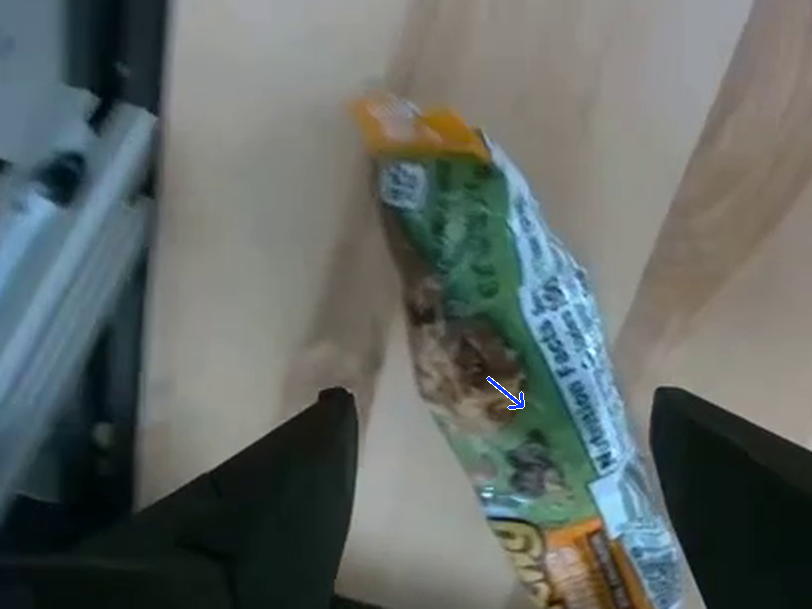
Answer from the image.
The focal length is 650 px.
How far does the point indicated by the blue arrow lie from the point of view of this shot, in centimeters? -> I'd estimate 11.5 cm.
